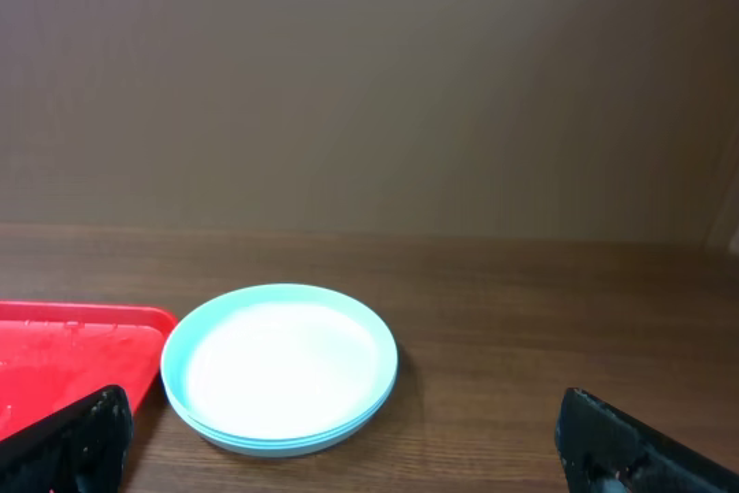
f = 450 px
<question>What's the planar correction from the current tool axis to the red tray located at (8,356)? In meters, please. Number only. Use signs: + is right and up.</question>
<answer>-0.284, -0.169</answer>
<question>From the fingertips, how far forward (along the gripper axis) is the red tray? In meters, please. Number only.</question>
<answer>0.225</answer>
